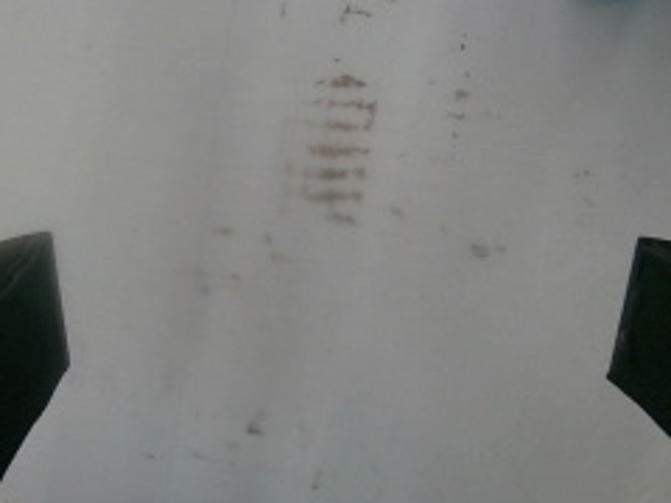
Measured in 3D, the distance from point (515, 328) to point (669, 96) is 0.128 m.
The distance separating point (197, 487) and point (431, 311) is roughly 0.152 m.
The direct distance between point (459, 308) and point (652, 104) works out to 0.129 m.
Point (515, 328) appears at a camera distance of 0.302 m.
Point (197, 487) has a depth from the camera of 0.313 m.
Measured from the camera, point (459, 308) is 0.302 m away.
